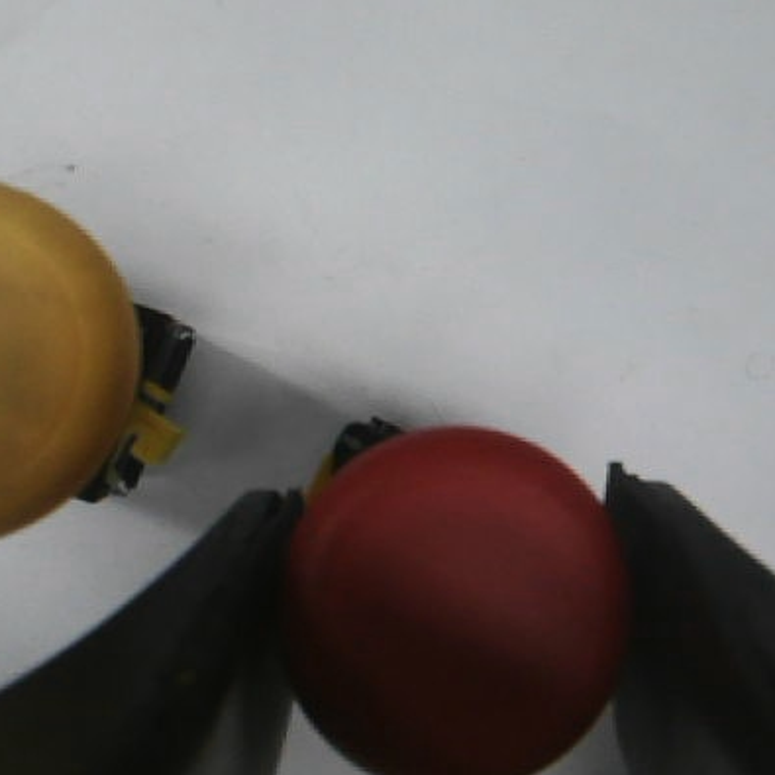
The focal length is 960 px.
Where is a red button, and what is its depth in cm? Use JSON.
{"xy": [458, 611], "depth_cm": 9.9}
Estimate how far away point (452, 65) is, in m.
0.189
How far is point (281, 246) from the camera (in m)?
0.179
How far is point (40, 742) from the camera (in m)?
0.067
